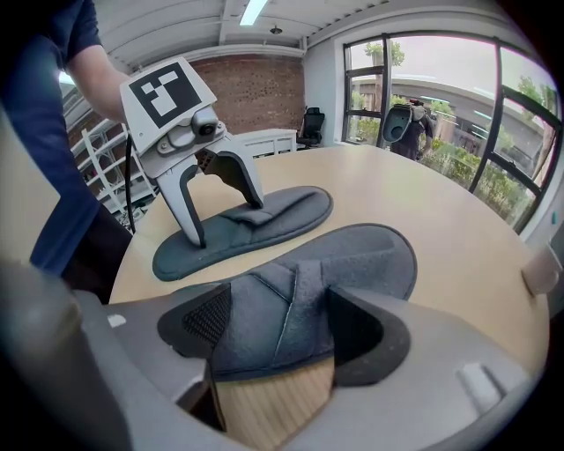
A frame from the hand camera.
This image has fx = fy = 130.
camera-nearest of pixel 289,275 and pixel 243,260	Pixel 289,275
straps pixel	291,295
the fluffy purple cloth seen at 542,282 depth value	No fluffy purple cloth in view
